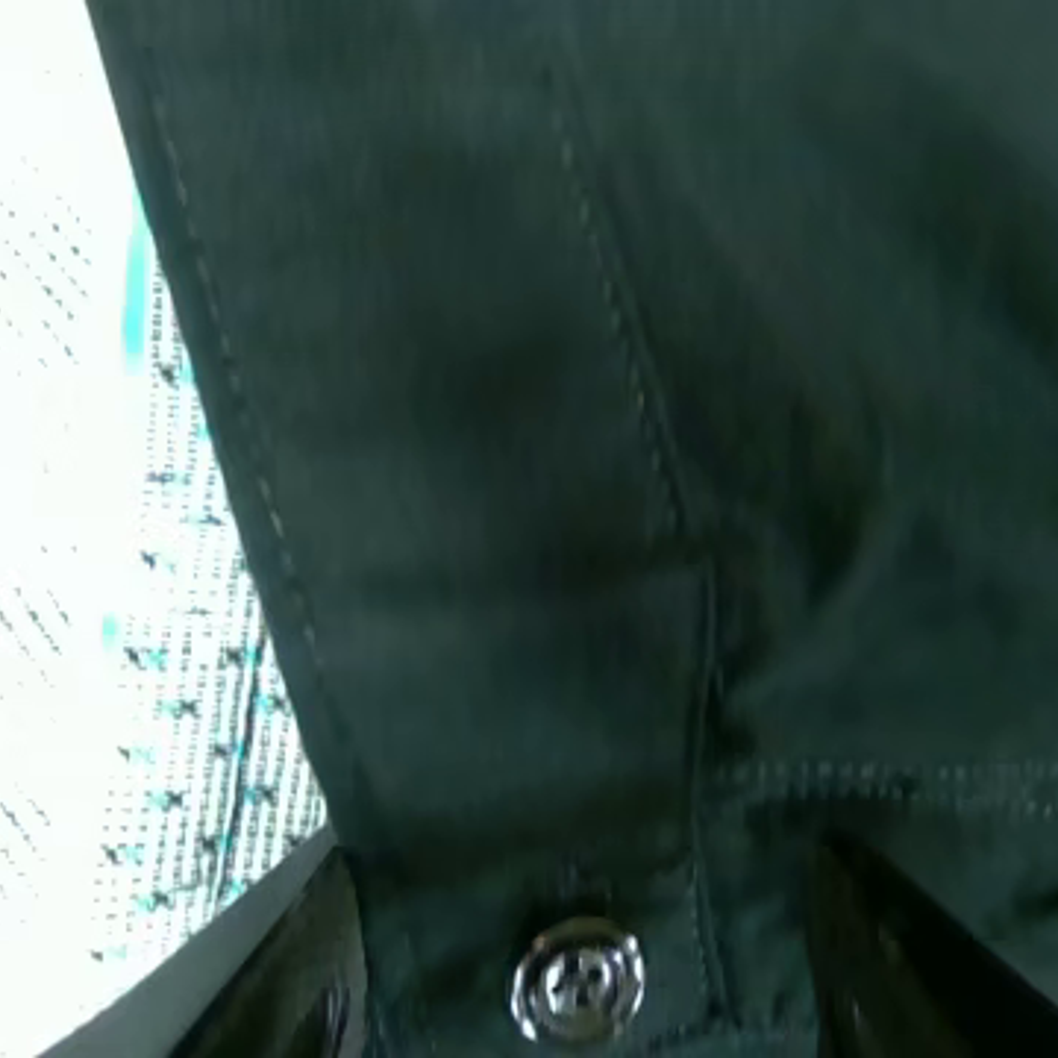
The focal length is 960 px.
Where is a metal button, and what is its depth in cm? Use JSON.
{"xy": [580, 968], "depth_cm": 10.8}
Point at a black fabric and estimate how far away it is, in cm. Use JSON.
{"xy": [868, 377], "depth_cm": 11.1}
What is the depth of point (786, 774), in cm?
11.3
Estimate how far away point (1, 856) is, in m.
0.093
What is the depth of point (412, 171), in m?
0.096
